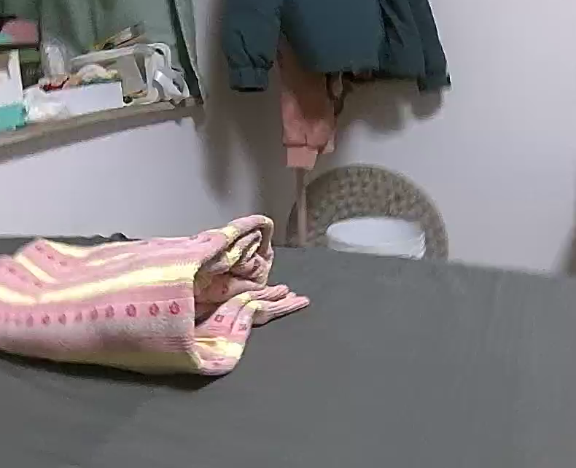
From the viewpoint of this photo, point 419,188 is 62.9in away.
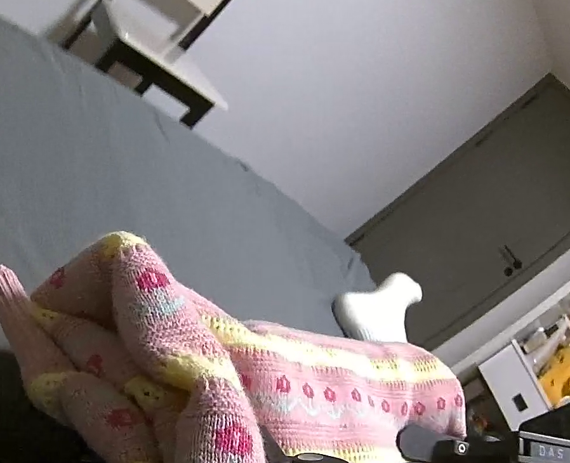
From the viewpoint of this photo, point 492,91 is 101.2in away.
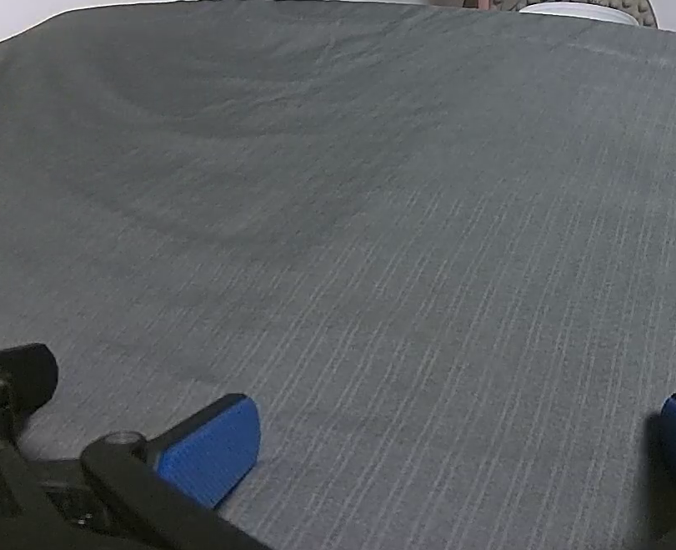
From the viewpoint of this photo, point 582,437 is 6.1in away.
